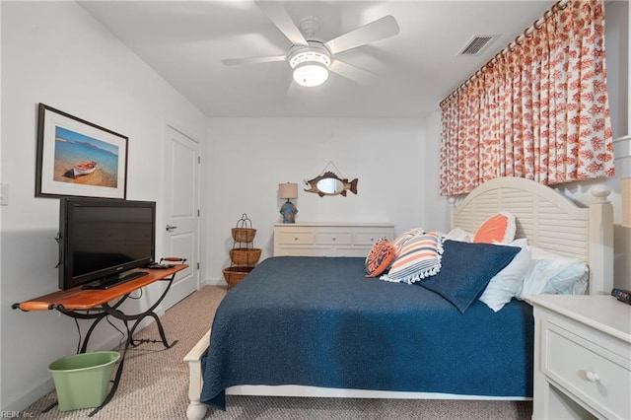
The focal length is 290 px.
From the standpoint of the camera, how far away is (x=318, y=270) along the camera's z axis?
2.21 m

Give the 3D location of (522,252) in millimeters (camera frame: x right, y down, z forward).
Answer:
(1086, 226, 1525)

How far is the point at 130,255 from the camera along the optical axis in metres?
2.05

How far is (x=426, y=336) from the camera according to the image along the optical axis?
1.39 m

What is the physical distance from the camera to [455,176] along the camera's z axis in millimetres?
3119

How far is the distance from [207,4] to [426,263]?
2123 millimetres

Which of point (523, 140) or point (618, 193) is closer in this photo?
point (618, 193)

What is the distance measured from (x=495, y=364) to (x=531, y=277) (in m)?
0.51

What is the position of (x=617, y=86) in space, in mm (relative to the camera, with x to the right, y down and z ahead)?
(1642, -672, 1576)

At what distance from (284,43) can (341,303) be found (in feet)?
6.39

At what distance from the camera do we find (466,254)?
5.28 ft

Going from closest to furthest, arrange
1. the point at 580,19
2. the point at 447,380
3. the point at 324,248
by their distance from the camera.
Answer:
the point at 447,380 < the point at 580,19 < the point at 324,248

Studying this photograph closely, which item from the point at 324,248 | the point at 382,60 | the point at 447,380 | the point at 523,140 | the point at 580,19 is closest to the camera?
the point at 447,380

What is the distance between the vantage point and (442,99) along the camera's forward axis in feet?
11.1

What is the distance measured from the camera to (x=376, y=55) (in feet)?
7.90

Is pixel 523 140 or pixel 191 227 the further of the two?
pixel 191 227

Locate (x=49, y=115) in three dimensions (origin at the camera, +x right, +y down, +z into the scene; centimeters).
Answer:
(-157, -56, 171)

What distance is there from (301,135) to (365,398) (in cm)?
332

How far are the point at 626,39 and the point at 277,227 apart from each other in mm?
3223

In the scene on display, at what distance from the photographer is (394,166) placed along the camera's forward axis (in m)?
4.14

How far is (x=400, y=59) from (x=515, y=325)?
2.15 meters

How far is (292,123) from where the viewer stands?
4152 millimetres

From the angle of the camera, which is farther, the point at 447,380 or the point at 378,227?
the point at 378,227
